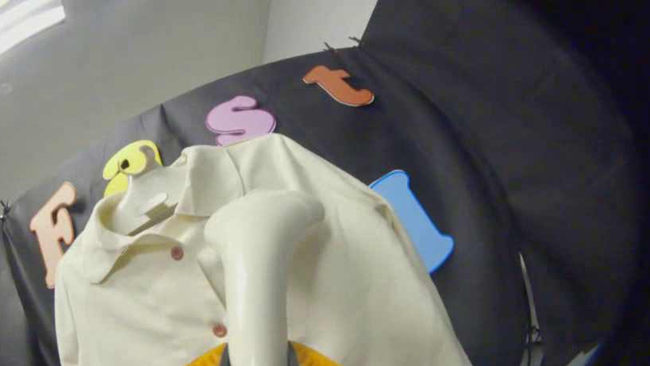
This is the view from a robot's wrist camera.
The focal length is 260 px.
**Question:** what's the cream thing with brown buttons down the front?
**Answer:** It's a collared shirt.

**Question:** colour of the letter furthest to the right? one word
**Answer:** Blue

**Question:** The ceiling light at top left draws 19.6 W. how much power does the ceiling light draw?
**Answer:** The ceiling light draws 19.6 W.

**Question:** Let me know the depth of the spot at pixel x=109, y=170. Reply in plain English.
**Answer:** Close to 59.0 centimeters.

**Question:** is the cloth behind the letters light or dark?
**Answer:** It's dark.

